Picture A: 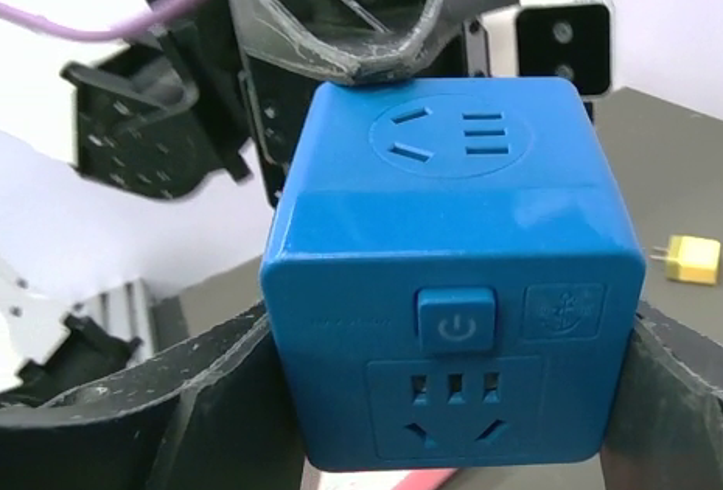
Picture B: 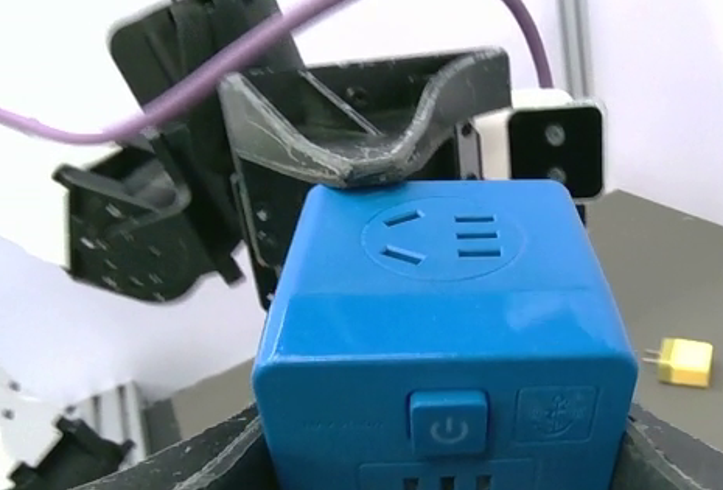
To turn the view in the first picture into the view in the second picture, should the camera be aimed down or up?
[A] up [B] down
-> [A]
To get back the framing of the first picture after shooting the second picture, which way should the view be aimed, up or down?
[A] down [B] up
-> [A]
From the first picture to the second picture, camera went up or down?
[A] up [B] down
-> [A]
